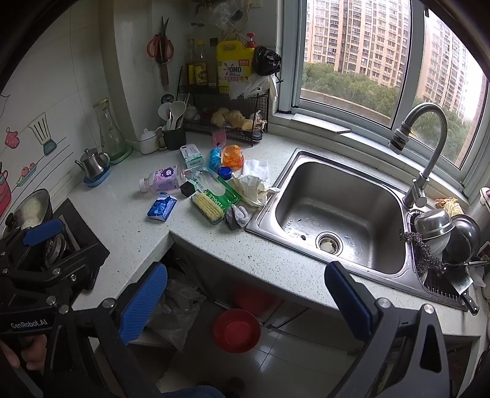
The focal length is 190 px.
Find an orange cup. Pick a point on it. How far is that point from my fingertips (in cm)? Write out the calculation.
Where the fingertips would meet: at (248, 259), depth ~ 12.9 cm
Orange cup: at (232, 157), depth ~ 52.7 cm
Ahead = object depth - fingertip depth = 52.7 - 12.9 = 39.8 cm
Right of the fingertips ~ -4.3 cm
Down from the fingertips ~ -18.5 cm
Total distance = sqrt(ahead**2 + right**2 + down**2) = sqrt(39.8**2 + (-4.3)**2 + (-18.5)**2) = 44.1 cm
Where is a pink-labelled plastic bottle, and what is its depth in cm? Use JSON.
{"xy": [162, 181], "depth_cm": 46.1}
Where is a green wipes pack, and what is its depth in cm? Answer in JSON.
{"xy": [219, 188], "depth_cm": 50.5}
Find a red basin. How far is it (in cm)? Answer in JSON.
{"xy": [235, 330], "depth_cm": 87.0}
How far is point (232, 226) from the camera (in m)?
0.401
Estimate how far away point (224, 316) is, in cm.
77.9
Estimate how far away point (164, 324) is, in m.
0.736
